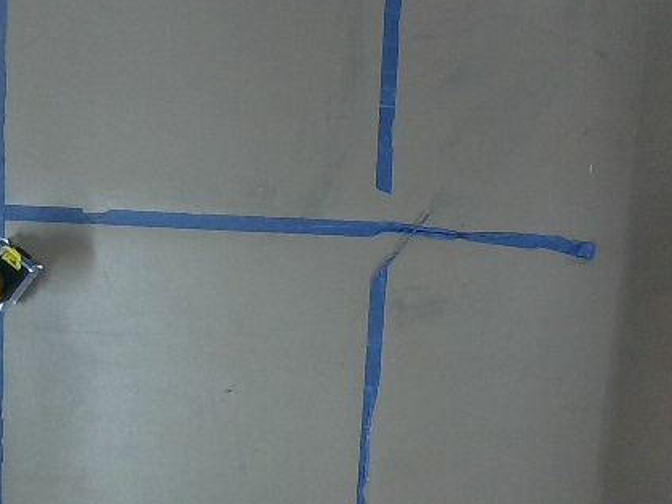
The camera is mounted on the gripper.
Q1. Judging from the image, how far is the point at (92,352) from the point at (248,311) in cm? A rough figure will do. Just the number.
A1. 10

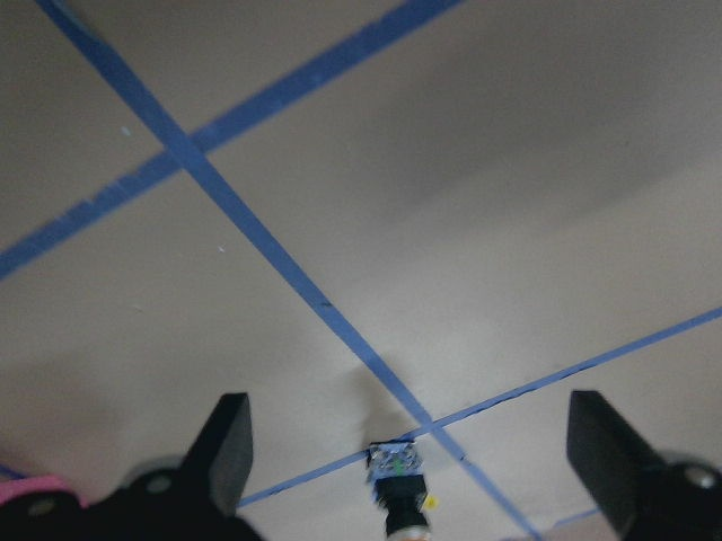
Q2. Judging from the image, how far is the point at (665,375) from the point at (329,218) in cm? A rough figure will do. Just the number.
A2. 26

